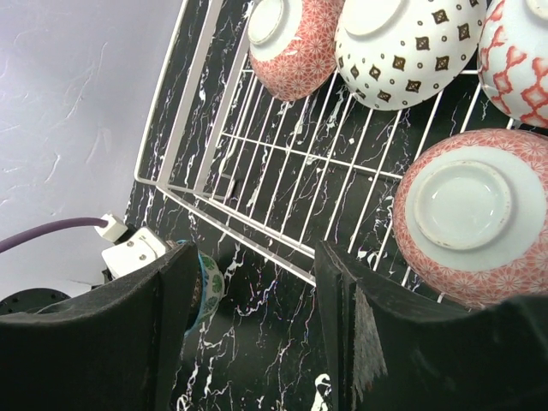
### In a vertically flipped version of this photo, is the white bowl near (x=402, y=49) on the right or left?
Right.

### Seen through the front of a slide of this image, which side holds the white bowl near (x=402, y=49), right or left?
Right.

